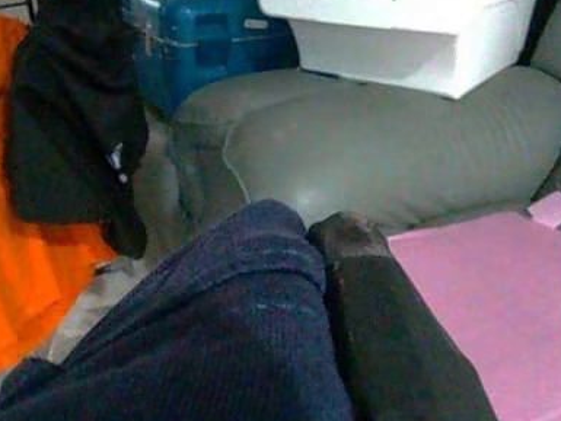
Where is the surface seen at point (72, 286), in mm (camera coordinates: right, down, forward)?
(-366, 133, 1024)

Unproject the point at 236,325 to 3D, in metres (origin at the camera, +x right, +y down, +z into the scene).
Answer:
(-0.005, 0.013, 0.065)

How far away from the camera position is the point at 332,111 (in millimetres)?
850

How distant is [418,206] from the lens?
843 mm

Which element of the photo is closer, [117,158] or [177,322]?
[177,322]

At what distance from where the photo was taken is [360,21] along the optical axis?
86.6 cm

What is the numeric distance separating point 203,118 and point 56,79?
0.751 feet

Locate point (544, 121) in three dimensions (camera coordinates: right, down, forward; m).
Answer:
(0.406, -0.137, 0.938)

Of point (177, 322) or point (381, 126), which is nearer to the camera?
point (177, 322)

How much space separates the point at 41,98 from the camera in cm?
79.2

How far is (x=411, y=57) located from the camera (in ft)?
2.918

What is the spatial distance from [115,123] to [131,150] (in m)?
0.074

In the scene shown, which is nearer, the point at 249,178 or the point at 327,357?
the point at 327,357

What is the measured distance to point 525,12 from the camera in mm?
1010

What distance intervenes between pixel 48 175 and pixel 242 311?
806 millimetres

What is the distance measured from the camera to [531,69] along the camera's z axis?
3.366 ft

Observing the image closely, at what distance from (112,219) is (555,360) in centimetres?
60.6

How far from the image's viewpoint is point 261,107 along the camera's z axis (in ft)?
2.893

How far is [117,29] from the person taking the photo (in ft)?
2.862

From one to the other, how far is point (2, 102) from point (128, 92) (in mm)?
181

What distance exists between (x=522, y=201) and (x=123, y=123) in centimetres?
62.8
